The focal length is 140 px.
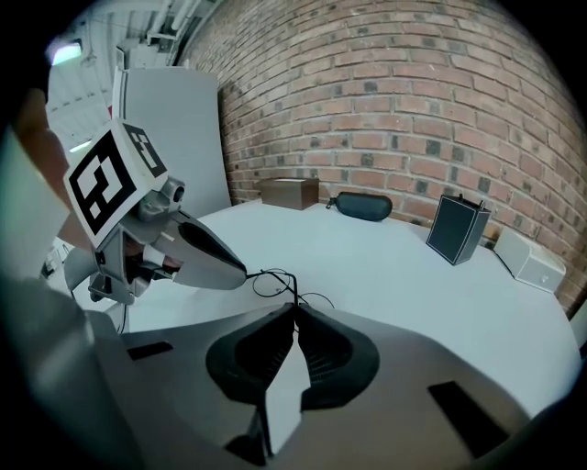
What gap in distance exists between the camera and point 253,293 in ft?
0.606

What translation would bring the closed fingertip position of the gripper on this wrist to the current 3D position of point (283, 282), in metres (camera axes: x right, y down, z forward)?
(-0.012, 0.017, 0.095)

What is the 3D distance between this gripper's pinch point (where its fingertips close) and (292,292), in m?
0.082

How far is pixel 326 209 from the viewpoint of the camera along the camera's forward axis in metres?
0.463

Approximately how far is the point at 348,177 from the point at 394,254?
1.016 feet

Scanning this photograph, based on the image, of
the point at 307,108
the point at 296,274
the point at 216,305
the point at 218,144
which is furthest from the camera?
the point at 218,144

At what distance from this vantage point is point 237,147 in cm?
68.7

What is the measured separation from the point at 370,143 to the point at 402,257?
34.6 centimetres

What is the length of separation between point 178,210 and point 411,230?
1.598 ft

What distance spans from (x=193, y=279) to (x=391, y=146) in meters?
0.522

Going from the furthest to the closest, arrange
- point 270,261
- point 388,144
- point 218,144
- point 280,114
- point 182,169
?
1. point 218,144
2. point 182,169
3. point 280,114
4. point 388,144
5. point 270,261

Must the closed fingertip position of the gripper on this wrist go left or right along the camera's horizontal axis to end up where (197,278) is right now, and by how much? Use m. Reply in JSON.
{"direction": "left", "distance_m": 0.081}

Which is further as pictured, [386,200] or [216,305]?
[386,200]

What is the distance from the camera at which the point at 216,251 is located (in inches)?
6.15

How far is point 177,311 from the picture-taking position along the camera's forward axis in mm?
146

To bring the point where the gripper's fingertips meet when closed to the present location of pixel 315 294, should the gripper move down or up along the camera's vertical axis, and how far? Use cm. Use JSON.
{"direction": "down", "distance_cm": 2.7}

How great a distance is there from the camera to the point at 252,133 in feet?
1.909

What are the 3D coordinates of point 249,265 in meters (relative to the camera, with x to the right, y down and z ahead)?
(-0.084, 0.054, 0.237)

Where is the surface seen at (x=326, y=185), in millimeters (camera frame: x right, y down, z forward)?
(115, -187, 497)

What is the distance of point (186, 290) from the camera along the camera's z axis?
0.594 ft

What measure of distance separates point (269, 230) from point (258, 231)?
0.094 feet

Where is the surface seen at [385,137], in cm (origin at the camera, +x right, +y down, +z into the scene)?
(26.2, -28.9, 31.4)

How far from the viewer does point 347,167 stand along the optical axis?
1.394ft

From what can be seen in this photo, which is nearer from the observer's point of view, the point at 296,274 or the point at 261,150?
the point at 296,274

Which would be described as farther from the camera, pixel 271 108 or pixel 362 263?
pixel 271 108

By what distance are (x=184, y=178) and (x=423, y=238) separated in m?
0.971

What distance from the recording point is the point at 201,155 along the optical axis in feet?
1.924
